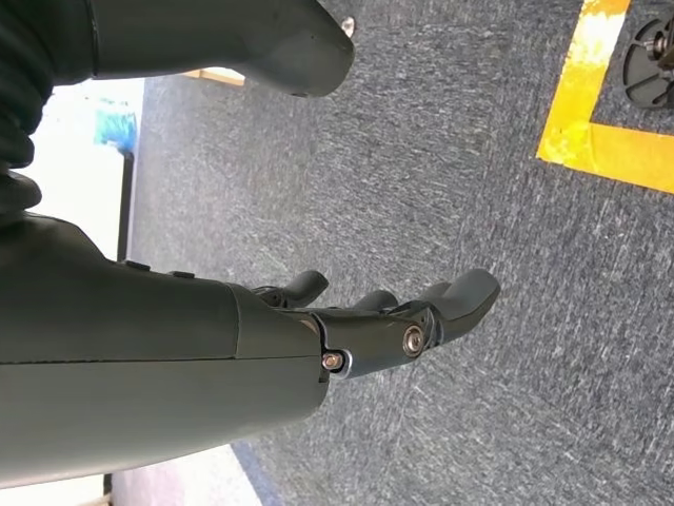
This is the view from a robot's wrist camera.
**Question:** Depth-wise, pixel 672,401 or pixel 283,470: which comes first? Tell me briefly.
**Answer:** Pixel 672,401.

**Question:** Estimate the distance between the camera and pixel 471,112. Tell me briefly.
**Answer:** Looks like 0.677 meters.

**Question:** please estimate depth for pixel 181,180
Tell me briefly.
**Answer:** That's 2.017 meters.

**Question:** Compute the depth of pixel 648,28 in camera coordinates. Tell me briefly.
**Answer:** Somewhere near 0.465 meters.

**Question:** Estimate the distance that separates pixel 471,112 and pixel 672,401. Tell me briefly.
**Answer:** Around 0.459 meters.

**Question:** What is the true 3D distance from pixel 648,28 to pixel 336,152? Tell me briefly.
**Answer:** approx 0.619 meters

**Question:** What's the as-the-crow-flies distance from pixel 570,356 to pixel 181,180? Tell me briefly.
**Answer:** It's about 1.814 meters.

**Question:** Looking at this photo, what's the depth of pixel 570,356? Tell me briefly.
**Answer:** Roughly 0.544 meters.

